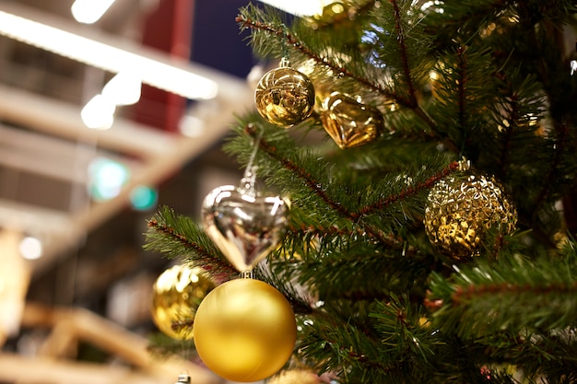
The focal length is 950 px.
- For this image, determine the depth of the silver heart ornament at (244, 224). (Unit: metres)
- 0.719 m
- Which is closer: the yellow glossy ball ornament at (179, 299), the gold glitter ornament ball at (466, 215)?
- the gold glitter ornament ball
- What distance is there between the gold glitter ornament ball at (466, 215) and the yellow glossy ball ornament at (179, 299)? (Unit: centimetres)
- 33.1 cm
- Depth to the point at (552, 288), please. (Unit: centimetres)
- 59.0 cm
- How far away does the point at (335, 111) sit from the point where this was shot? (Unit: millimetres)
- 861 mm
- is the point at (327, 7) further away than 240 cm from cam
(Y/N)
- N
